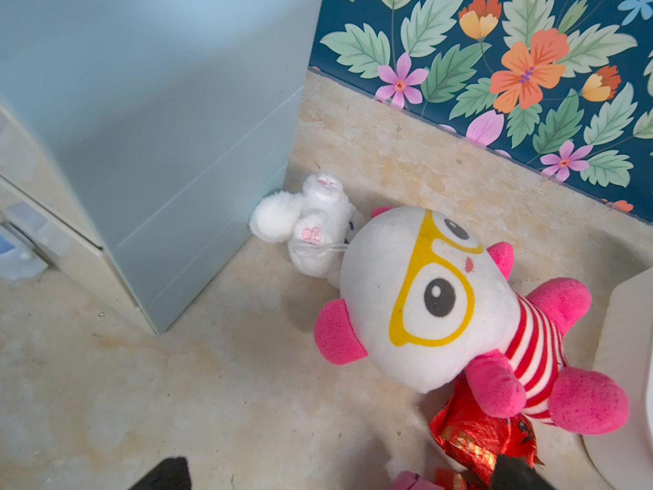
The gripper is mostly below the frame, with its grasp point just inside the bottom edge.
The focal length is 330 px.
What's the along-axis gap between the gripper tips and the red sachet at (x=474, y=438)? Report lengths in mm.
Looks like 90 mm.

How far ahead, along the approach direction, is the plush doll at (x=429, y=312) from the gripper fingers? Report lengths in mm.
99 mm in the pointing direction.

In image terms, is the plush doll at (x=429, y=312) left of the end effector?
no

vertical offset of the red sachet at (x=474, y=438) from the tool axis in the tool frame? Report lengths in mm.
Go 95 mm down.

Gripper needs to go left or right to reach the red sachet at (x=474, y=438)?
Pretty sure it's right.

